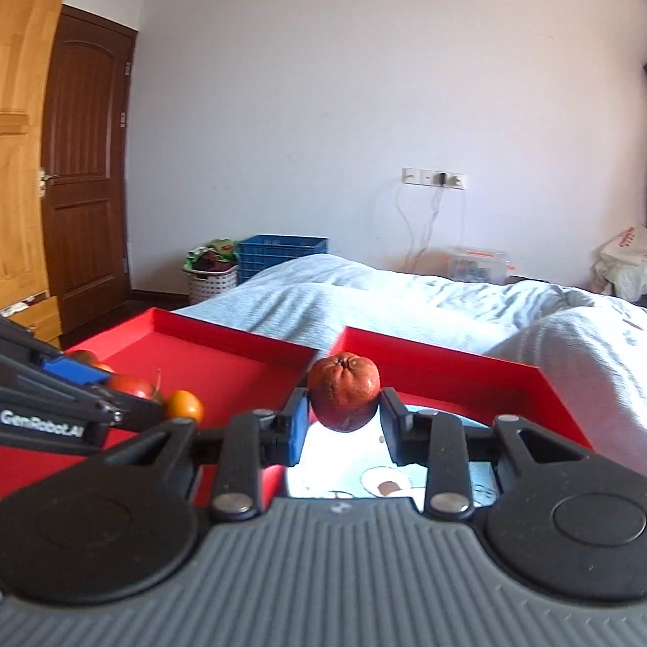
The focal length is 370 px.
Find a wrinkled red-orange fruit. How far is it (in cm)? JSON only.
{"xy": [344, 397], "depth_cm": 13.3}
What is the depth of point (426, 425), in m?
0.10
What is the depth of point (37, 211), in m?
1.15
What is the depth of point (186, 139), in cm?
212.2
